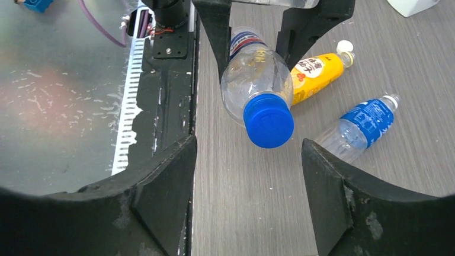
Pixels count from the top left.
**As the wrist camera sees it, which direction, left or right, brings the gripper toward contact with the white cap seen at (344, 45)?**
right

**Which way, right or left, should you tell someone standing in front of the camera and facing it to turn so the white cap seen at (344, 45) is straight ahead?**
left

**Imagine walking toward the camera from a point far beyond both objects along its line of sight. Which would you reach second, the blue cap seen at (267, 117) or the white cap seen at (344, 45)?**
the blue cap

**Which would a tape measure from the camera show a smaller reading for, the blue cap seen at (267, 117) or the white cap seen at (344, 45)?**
the blue cap

